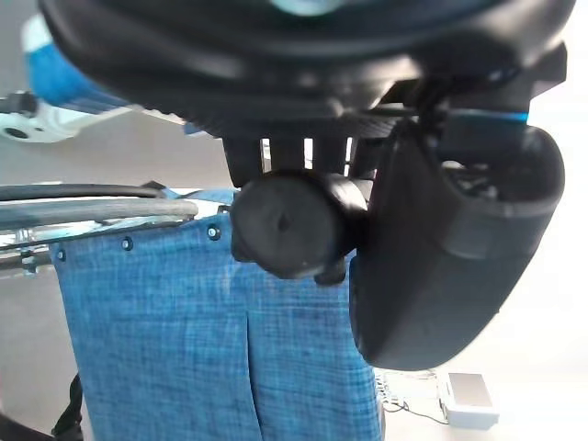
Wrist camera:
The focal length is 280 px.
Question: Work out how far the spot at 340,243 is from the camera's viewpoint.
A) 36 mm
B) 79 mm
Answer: B) 79 mm

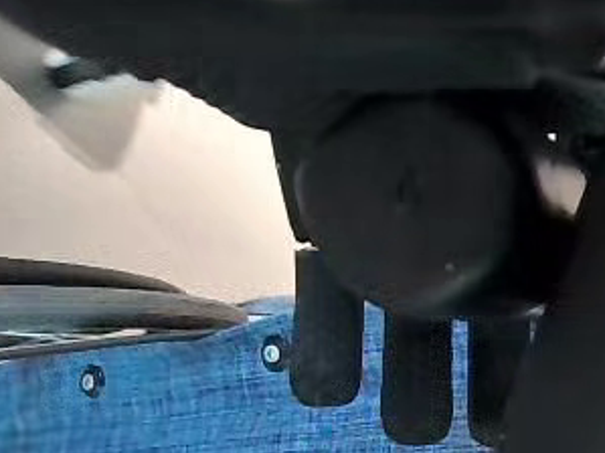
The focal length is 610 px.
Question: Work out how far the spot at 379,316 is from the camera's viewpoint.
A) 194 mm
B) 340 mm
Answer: A) 194 mm

